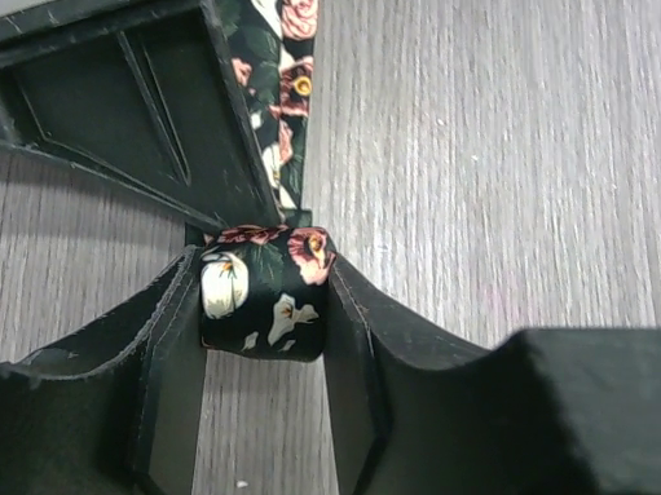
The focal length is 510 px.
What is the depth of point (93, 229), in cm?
17.4
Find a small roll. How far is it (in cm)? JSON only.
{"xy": [261, 306], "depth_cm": 12.7}
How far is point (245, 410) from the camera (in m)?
0.166
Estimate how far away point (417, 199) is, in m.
0.184
